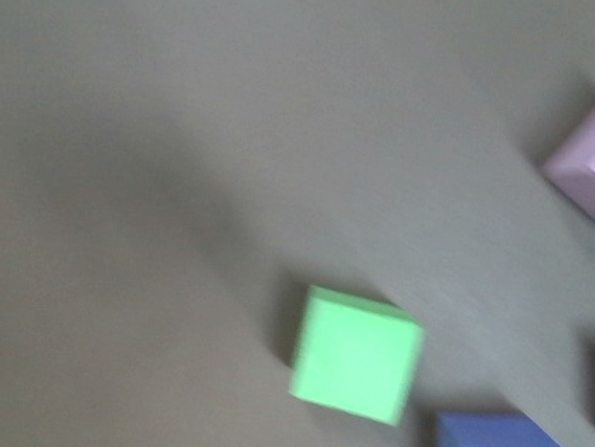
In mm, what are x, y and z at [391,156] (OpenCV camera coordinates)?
(60, -42, 363)

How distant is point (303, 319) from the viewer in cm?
36.5

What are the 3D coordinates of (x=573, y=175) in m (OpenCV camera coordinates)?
(0.157, -0.027, 0.328)

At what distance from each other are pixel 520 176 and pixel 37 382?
0.35 m

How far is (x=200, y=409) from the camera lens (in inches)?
14.42

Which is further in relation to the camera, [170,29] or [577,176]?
[170,29]

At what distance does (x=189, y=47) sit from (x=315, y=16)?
0.08m

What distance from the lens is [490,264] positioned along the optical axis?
1.192 feet

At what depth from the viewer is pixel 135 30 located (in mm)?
363

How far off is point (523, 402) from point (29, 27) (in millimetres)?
414

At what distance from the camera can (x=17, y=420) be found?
368 millimetres

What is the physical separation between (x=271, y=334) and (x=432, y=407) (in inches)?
4.65

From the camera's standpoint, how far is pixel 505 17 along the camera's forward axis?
1.182 feet

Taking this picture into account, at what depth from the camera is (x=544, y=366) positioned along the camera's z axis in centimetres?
36.5

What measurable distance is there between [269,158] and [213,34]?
3.48 inches

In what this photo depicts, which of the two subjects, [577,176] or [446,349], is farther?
[446,349]

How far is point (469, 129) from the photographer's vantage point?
362 millimetres

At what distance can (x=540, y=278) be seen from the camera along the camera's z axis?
0.36 meters

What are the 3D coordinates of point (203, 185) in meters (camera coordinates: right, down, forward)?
(-0.063, -0.025, 0.364)

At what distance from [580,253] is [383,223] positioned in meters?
0.13

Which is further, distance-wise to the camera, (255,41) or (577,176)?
(255,41)
